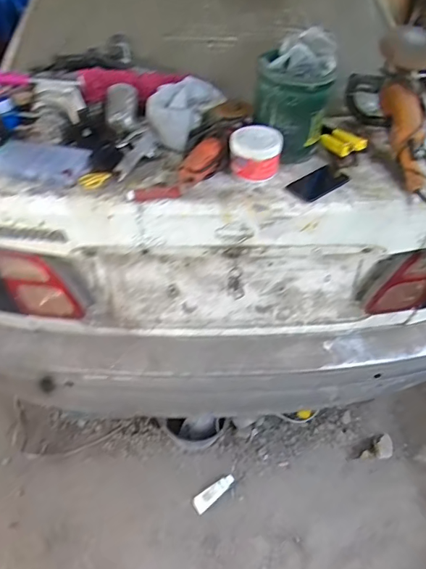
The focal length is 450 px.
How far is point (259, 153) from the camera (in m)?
0.962
